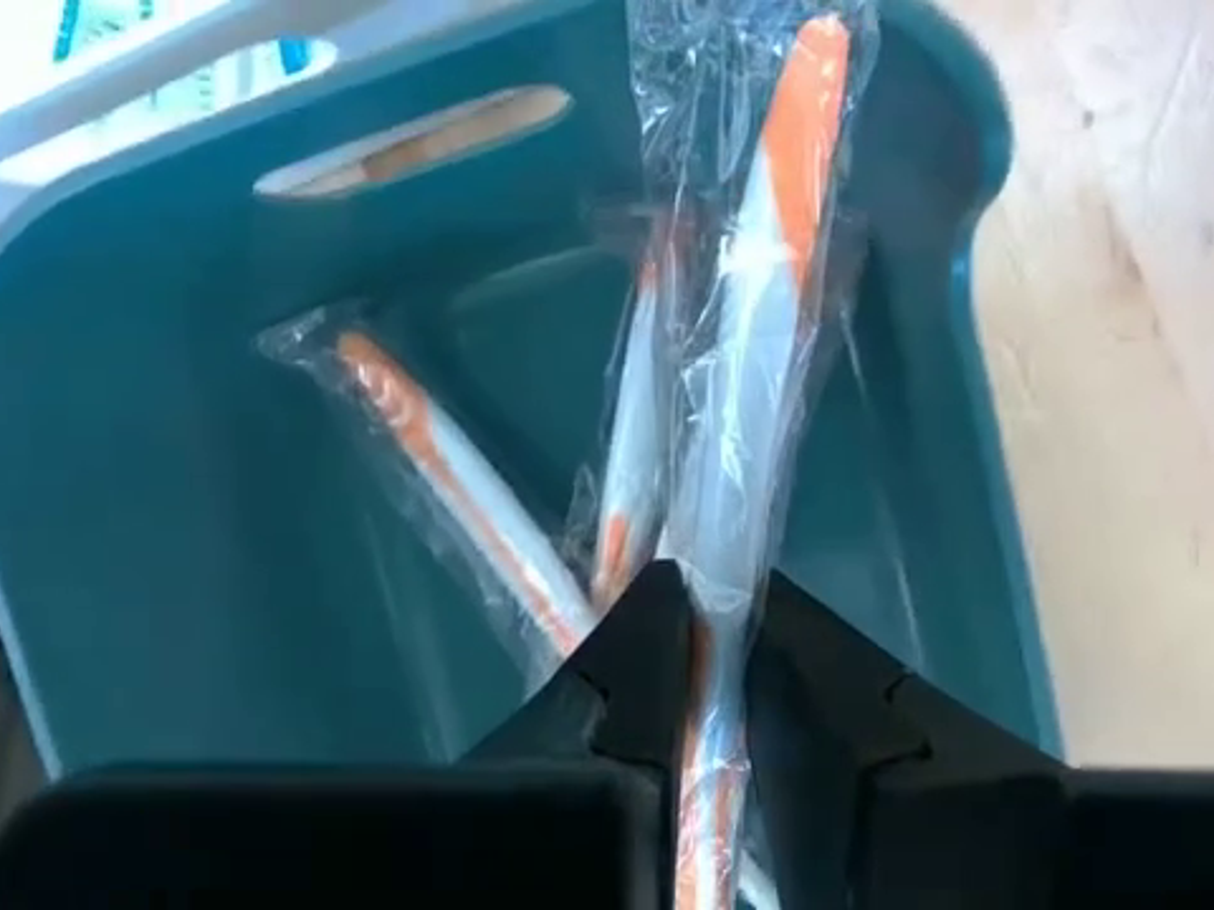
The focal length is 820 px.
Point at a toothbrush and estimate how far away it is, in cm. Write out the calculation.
Position in the image: (502, 532)
Edges: (441, 505), (492, 467)
Size in the image = √((492 − 441)² + (505 − 467)²) = 64 px
Real size ≈ 1.2 cm
Depth = focal length × real size / size in the image = 820 × 1.2 / 64 = 15.4 cm
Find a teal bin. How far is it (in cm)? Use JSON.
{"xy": [206, 557], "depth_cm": 15.0}
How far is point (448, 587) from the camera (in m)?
0.18
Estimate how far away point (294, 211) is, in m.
0.12
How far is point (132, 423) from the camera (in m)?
0.14
